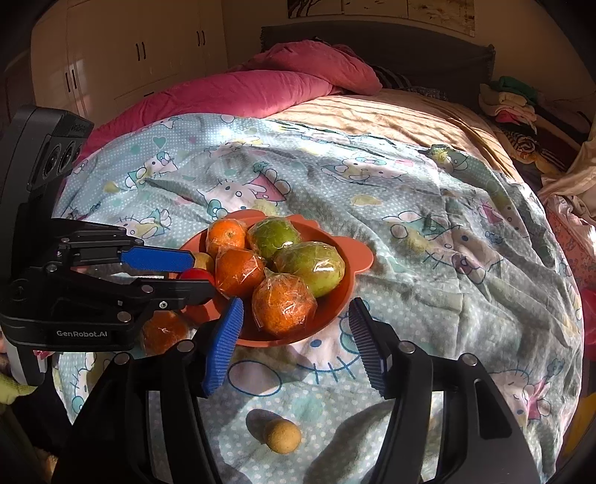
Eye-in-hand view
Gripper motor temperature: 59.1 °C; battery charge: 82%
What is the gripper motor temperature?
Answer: 59.1 °C
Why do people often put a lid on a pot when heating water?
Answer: A lid traps heat and steam so the water boils faster.
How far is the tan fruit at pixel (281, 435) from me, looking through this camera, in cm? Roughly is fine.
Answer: approximately 10 cm
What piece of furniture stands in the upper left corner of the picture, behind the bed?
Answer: A white wardrobe
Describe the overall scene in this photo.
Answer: A sunlit bedroom has a bed covered with a light blue cartoon-print sheet and a pink duvet bunched up further back. An orange-red dish of fruit sits on the bed, with black gripper parts reaching in around it. Folded clothes are piled up on the right, and cupboards stand in the background.
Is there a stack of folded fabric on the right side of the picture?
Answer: Yes, there is a pile of folded fabric on the right side.
